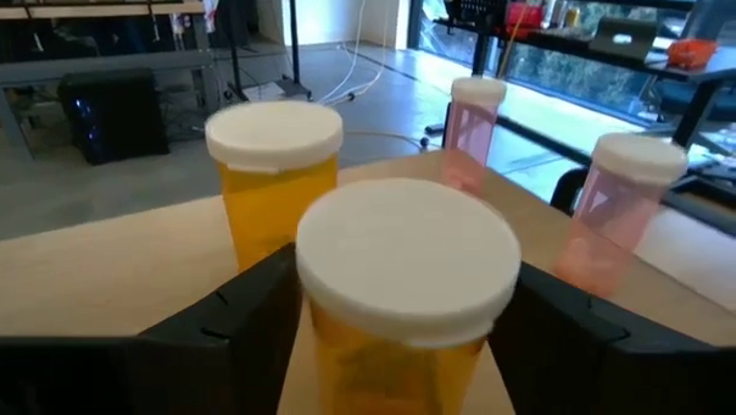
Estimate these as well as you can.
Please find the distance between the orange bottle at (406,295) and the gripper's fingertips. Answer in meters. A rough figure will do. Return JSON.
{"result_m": 0.04}

